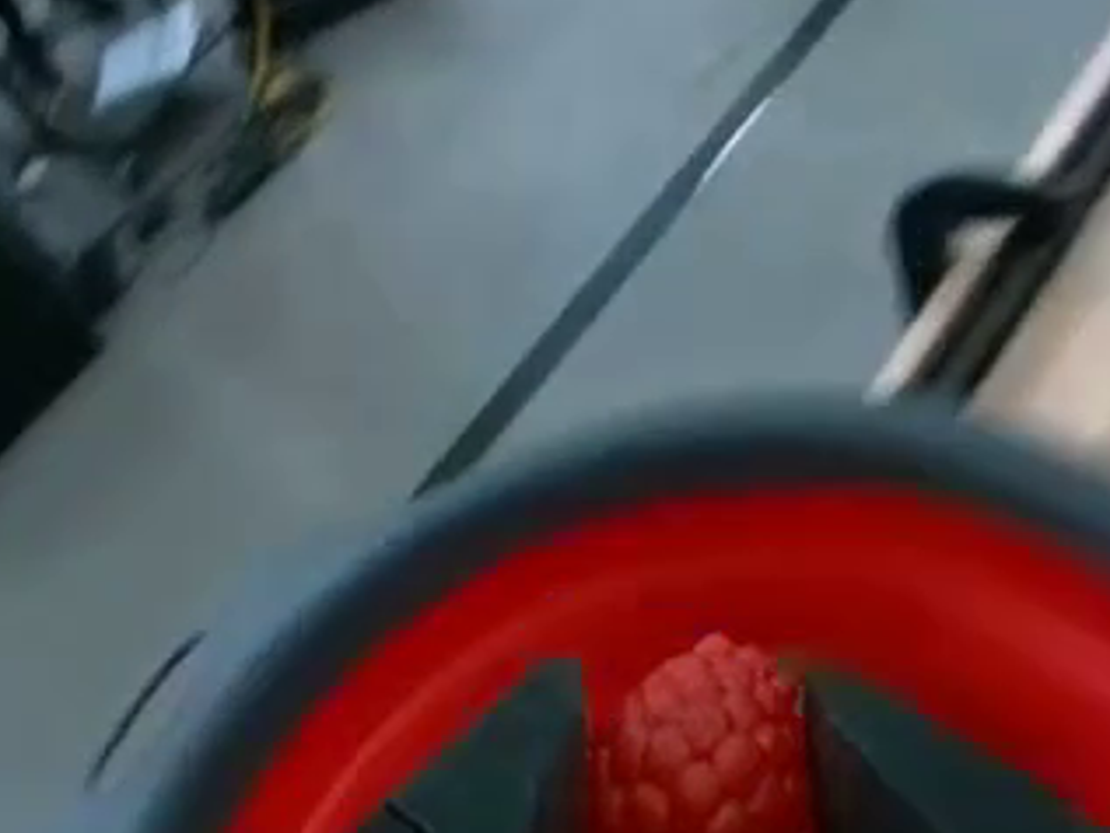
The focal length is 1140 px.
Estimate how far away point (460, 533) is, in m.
0.210
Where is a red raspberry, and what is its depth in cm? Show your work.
Location: (702, 789)
Opposite edges: (593, 787), (810, 787)
Apparent size = 810 - 593 = 217 px
True size ~ 1.8 cm
Depth = focal length * true size / apparent size = 1140 * 1.8 / 217 = 9.5 cm
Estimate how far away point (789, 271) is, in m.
1.774
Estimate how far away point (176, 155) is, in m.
2.777
